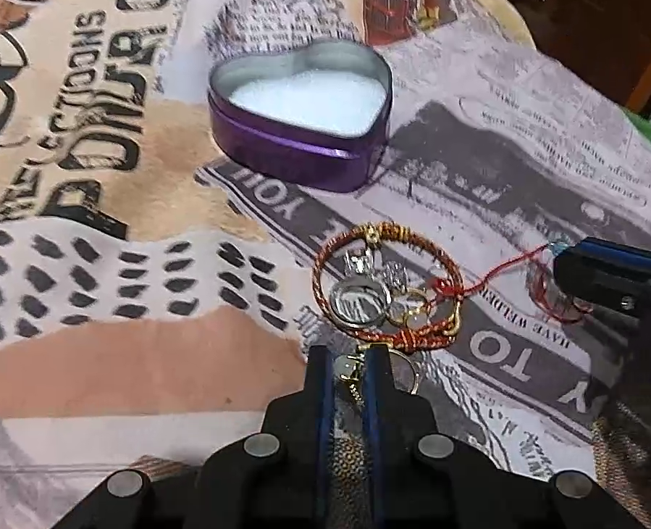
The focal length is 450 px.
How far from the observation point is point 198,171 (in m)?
0.22

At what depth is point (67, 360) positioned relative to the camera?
0.387ft

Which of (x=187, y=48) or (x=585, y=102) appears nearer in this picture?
(x=187, y=48)

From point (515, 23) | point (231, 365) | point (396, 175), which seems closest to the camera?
point (231, 365)

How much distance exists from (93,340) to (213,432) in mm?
52

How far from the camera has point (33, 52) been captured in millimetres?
236

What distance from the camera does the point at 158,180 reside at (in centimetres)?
19.6

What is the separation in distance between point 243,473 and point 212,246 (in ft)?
0.37

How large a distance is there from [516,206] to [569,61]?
1.97 meters

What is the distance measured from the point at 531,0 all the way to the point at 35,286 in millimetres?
2421

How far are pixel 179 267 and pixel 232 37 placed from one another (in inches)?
7.49

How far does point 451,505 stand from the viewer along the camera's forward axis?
66 mm

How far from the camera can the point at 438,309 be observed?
0.17m

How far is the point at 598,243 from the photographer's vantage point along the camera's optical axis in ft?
0.50

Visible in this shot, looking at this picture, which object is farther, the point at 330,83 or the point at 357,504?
the point at 330,83

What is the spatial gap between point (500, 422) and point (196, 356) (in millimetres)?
102

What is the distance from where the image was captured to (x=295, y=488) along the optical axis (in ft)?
0.24

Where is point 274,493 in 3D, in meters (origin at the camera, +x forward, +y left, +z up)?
(0.074, 0.010, -0.042)

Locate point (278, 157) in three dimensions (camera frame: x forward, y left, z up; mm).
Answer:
(211, 23, 52)

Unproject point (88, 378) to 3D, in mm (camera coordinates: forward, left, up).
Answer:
(114, 69, -33)

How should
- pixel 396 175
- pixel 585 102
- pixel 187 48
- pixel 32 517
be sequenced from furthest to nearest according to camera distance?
pixel 585 102
pixel 187 48
pixel 396 175
pixel 32 517

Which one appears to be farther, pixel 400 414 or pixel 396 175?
pixel 396 175

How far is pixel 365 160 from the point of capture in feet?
0.67
